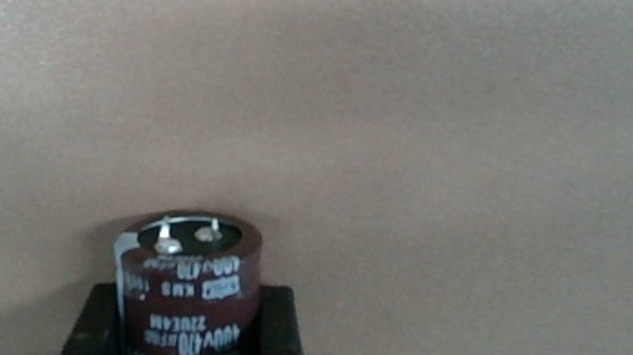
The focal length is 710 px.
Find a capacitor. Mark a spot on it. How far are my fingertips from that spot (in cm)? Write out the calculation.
Where the fingertips would meet: pixel (190, 350), depth ≈ 16.4 cm
Capacitor: pixel (185, 263), depth ≈ 12.8 cm
Ahead = object depth − fingertip depth = 12.8 − 16.4 = -3.6 cm
Right of the fingertips ≈ 0.2 cm
Down from the fingertips ≈ -3.0 cm
Distance = √(ahead² + right² + down²) = √((-3.6)² + 0.2² + (-3.0)²) = 4.7 cm
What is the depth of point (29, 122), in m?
0.160
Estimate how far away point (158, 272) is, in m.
0.128
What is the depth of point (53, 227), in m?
0.163
